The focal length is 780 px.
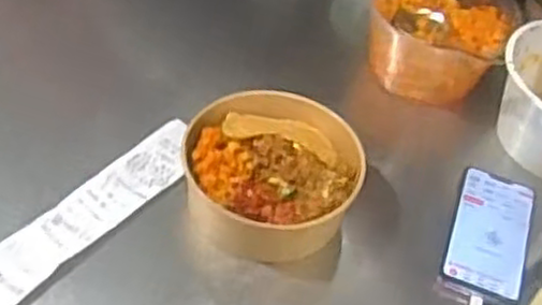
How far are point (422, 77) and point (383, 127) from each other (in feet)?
0.387

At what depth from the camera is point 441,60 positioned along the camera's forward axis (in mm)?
809

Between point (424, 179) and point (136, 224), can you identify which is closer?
point (136, 224)

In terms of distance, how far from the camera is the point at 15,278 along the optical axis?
0.634 metres

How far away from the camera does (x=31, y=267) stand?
25.32 inches

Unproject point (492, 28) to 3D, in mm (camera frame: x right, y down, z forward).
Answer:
(244, -137, 863)

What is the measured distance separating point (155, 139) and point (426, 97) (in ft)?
1.016

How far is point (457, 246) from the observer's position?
71.3 centimetres

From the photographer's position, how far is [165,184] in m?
0.729

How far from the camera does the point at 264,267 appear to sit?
0.676 metres

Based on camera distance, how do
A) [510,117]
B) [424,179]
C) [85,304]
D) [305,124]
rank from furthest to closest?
1. [424,179]
2. [510,117]
3. [305,124]
4. [85,304]

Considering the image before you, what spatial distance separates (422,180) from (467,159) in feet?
0.191

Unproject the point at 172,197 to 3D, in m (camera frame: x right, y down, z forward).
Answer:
(-0.091, 0.041, 0.719)

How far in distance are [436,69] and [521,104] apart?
0.093 m

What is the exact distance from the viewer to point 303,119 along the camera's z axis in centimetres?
73.7

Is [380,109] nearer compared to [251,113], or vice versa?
[251,113]

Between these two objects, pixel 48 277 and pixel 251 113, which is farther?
pixel 251 113

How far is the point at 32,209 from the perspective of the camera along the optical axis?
0.711 metres

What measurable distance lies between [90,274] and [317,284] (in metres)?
0.198

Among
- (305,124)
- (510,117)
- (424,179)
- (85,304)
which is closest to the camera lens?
(85,304)

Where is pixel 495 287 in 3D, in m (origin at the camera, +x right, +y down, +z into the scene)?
(0.199, 0.120, 0.688)

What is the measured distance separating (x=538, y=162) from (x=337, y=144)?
9.36 inches

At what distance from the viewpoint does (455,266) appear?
27.34 inches
